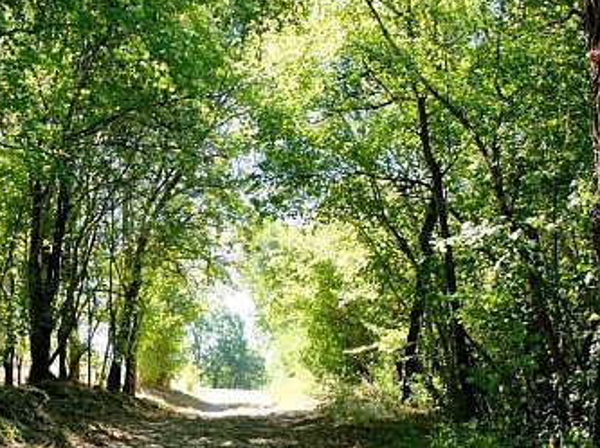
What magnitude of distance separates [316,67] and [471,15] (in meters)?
3.34

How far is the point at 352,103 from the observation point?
12621 millimetres

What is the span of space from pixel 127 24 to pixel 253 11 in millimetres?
6120

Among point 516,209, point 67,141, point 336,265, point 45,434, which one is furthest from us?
point 336,265

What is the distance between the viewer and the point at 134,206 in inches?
889

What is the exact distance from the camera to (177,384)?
51627 mm

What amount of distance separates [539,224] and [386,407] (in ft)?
33.8

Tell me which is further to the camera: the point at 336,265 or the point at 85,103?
the point at 336,265

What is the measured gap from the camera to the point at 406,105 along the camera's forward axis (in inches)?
476

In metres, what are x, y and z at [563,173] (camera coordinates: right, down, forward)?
(3.05, -0.57, 8.54)

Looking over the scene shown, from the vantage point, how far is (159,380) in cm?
3762

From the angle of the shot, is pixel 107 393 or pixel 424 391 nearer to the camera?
pixel 424 391

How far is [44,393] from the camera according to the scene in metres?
14.8

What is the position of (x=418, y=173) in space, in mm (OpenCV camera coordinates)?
(2210, -930, 13523)

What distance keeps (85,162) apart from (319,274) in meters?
8.71

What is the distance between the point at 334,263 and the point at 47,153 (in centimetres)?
1084

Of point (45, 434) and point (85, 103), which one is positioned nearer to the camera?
point (45, 434)

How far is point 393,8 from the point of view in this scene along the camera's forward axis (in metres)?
11.8

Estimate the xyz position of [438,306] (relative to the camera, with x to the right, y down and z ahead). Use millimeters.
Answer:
(2211, 1355, 11432)

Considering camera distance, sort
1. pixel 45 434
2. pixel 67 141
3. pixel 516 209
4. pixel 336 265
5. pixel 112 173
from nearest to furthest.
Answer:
pixel 516 209 → pixel 45 434 → pixel 67 141 → pixel 112 173 → pixel 336 265

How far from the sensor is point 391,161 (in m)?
13.6

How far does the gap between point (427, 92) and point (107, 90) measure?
16.5 feet

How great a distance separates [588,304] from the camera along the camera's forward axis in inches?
321
